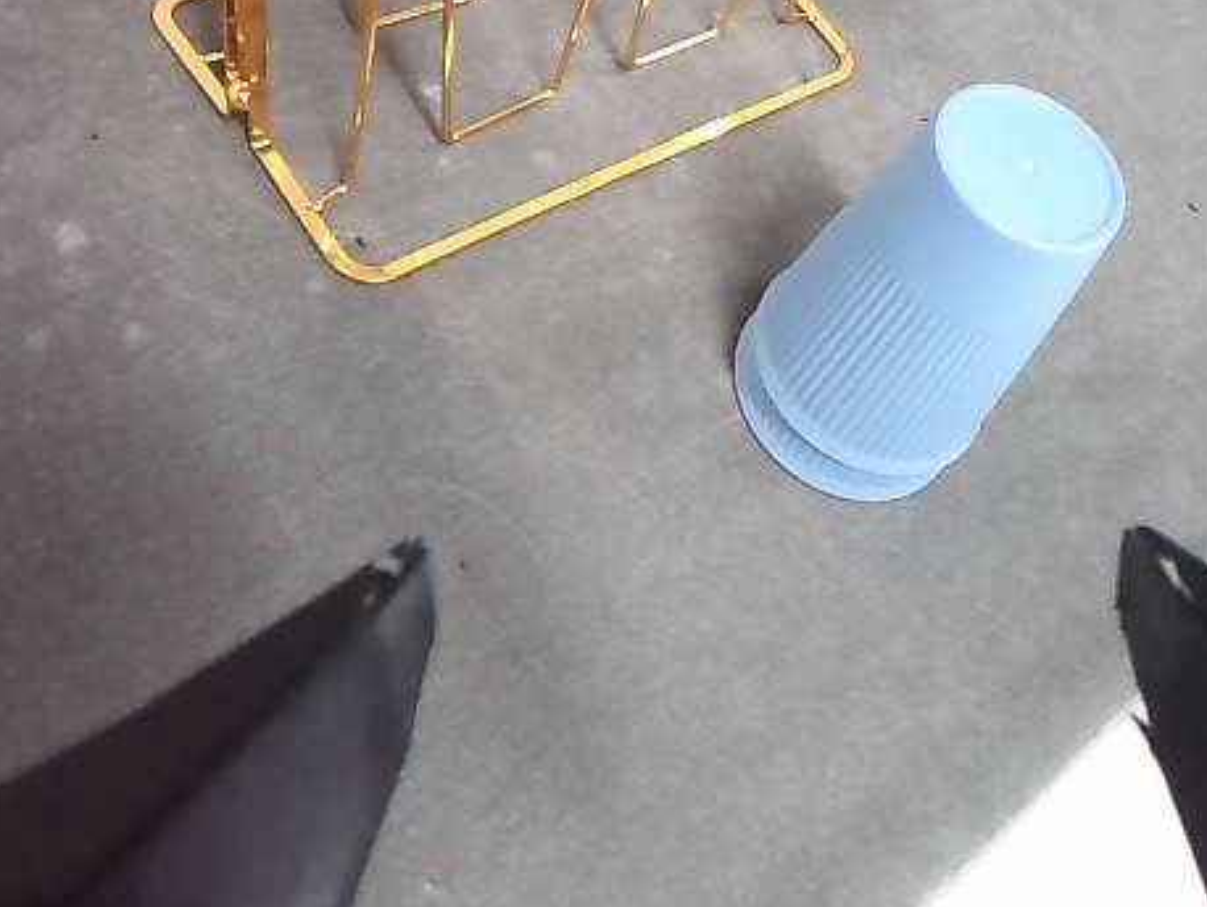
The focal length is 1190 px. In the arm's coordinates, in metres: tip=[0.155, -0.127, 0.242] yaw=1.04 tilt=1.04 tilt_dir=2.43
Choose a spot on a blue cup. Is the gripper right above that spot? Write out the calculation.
Blue cup: pixel (878, 349)
Going straight down, the gripper lands: below the picture
Error right in the picture ~ 0.074 m
Error up in the picture ~ 0.139 m
Picture right, in the arm's axes = (cos(yaw), sin(yaw)) = (cos(1.04), sin(1.04)) = (0.506, 0.862)
Picture up, in the arm's axes = (-sin(yaw), cos(yaw)) = (-0.862, 0.506)
Move = error right * picture right + error up * picture up = 0.074 * (0.506, 0.862) + 0.139 * (-0.862, 0.506) = (-0.082, 0.134) m
New position = tip + move = (0.155, -0.127) + (-0.082, 0.134) = (0.073, 0.007) m
Length of the move = sqrt((-0.082)**2 + 0.134**2) = 0.157 m
Lined up (within 0.02 m)? 0.157 >= 0.02, so no
